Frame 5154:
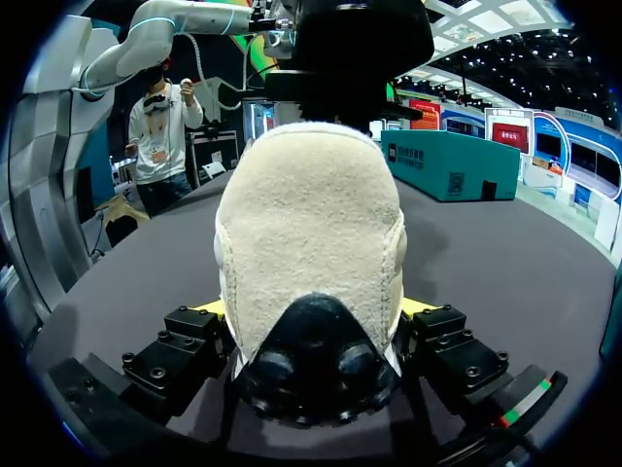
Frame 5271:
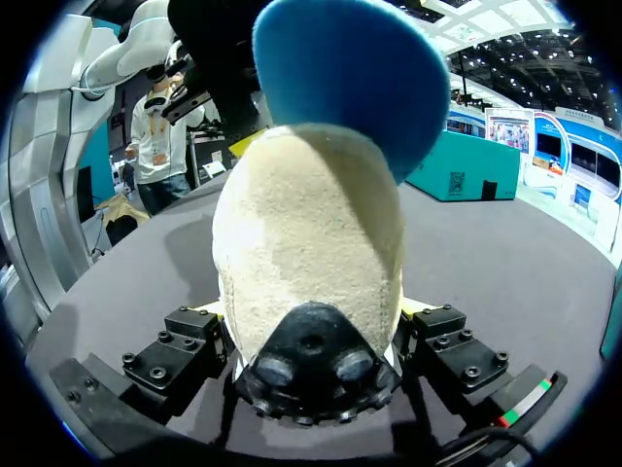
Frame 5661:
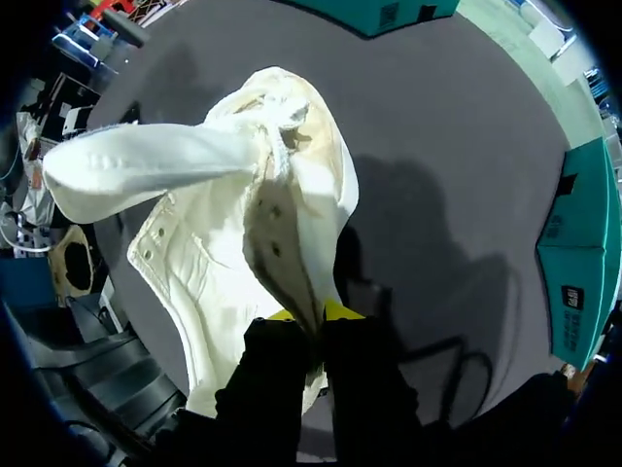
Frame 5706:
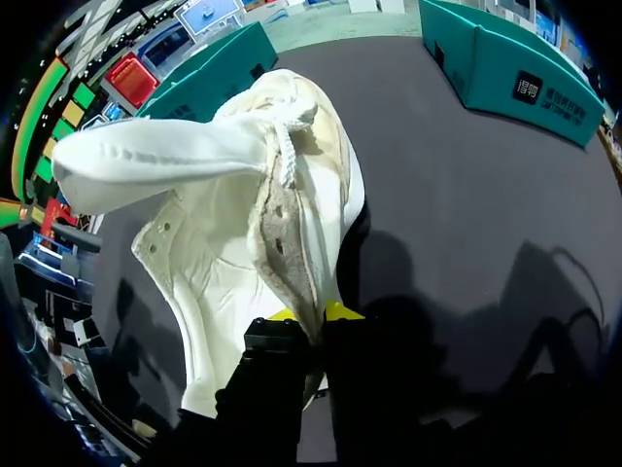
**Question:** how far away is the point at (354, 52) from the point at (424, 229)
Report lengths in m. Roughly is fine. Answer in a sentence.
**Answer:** The actual distance between the point at (424, 229) and the point at (354, 52) is close to 0.43 m.

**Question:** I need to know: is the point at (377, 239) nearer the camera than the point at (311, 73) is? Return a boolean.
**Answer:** true

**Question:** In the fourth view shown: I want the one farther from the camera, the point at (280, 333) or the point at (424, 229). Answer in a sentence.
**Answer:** Of the point at (280, 333) and the point at (424, 229), the camera is farther from the point at (424, 229).

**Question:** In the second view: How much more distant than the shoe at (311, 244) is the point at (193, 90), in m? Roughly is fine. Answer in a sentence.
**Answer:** From the viewpoint, the point at (193, 90) is farther than the shoe at (311, 244) by approximately 0.04 m.

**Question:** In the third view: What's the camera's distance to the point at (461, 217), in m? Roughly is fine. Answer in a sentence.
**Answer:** In camera coordinates, the point at (461, 217) has a depth of 0.19 m.

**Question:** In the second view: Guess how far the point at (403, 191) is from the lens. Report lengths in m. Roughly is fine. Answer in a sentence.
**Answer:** By my estimate, the point at (403, 191) is 0.42 m from the camera.

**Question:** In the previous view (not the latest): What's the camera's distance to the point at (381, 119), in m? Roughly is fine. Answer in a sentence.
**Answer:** Along the camera's viewing axis, the point at (381, 119) is 0.20 m out.

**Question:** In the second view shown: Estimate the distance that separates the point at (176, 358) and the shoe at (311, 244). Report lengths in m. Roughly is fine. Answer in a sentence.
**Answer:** The 3D distance between the point at (176, 358) and the shoe at (311, 244) comes to 0.06 m.

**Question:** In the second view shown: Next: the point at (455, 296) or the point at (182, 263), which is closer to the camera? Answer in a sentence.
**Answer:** Comparing the point at (455, 296) with the point at (182, 263), the nearer to the camera is the point at (455, 296).

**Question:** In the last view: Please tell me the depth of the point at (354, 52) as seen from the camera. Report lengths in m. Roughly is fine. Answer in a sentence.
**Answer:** The distance between the lens and the point at (354, 52) is 0.34 m.

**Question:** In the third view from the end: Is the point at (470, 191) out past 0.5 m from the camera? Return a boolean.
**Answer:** false

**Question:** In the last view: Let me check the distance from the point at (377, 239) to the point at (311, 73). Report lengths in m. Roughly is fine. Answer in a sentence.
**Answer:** In the real scene, the point at (377, 239) and the point at (311, 73) are separated by 0.37 m, point to point.

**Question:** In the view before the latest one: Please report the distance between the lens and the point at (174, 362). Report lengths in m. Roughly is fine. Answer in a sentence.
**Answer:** The point at (174, 362) has a depth from the camera of 0.22 m.

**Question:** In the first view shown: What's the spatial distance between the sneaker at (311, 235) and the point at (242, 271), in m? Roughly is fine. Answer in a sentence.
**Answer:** From the sneaker at (311, 235) to the point at (242, 271) it is 0.03 m.

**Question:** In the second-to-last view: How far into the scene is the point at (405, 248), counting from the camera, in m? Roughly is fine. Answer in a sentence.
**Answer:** The distance from the camera to the point at (405, 248) comes out to 0.19 m.

